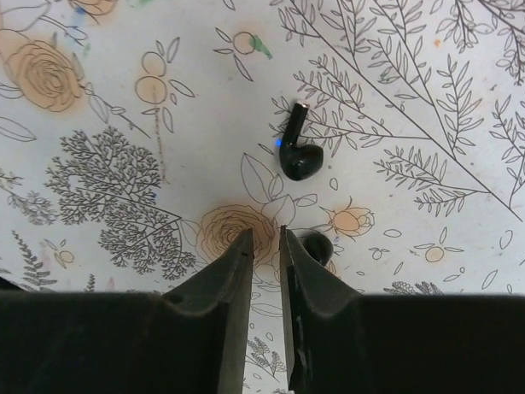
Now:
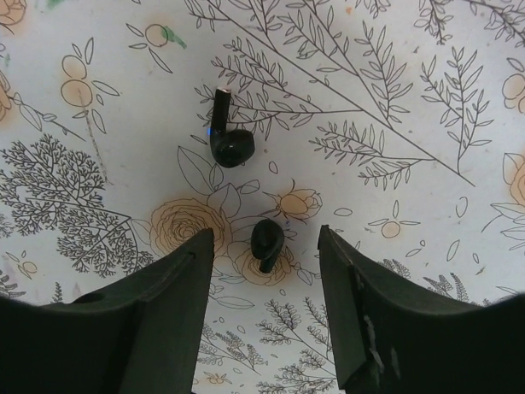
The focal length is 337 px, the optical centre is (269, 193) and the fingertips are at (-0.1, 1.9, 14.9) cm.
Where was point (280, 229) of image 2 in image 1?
[330, 243]
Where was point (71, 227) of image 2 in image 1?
[117, 221]
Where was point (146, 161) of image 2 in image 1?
[208, 165]
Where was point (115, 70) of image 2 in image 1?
[195, 72]
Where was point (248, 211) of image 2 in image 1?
[301, 223]
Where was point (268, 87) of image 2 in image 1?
[344, 106]
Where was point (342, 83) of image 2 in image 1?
[417, 111]
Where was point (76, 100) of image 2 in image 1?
[149, 96]
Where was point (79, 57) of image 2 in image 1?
[161, 55]
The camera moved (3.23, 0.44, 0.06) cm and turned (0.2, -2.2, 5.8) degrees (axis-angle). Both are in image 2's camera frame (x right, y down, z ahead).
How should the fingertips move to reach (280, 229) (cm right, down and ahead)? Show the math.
Same point in image 1: (330, 243)
Lens distortion: small
Without the rotation = (330, 243) rotated by (-0.2, 2.2, -5.8) degrees = (348, 237)
Disparity in x = 348 - 280 = 68 px
Pixels from centre = 348 - 269 = 79 px
Depth = (focal length · move right - pixels from centre · move ahead) / disparity = (337 · 3.23 - 79 · 0.06) / 68 = (1088.51 - 4.74) / 68 = 1083.77 / 68 = 15.9 cm
Right of the camera = (x - centre x) · depth / focal length = (280 - 269) · 15.9 / 337 = 0.5 cm
Down from the camera = (y - centre y) · depth / focal length = (229 - 193) · 15.9 / 337 = 1.7 cm
From the fingertips = (right, down, depth) - fingertips = (0.5, 1.7, 15.9) - (-0.1, 1.9, 14.9) = (0.6, -0.2, 1.0) cm
Would closing now pinch that exact spot? maybe
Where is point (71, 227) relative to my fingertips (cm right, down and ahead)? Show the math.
Same point in image 1: (117, 221)
Lens distortion: small
Without the rotation = (117, 221) rotated by (-0.2, 2.2, -5.8) degrees = (136, 236)
Disparity in x = 136 - 71 = 65 px
Pixels from centre = 136 - 269 = -133 px
Depth = (focal length · move right - pixels from centre · move ahead) / disparity = (337 · 3.23 - (-133) · 0.06) / 65 = (1088.51 - (-7.98)) / 65 = 1096.49 / 65 = 16.9 cm
Right of the camera ≈ -10.1 cm
Down from the camera ≈ 1.7 cm
From the fingertips = (right, down, depth) - fingertips = (-10.1, 1.7, 16.9) - (-0.1, 1.9, 14.9) = (-10.0, -0.2, 2.0) cm
Would closing now pinch that exact spot? no
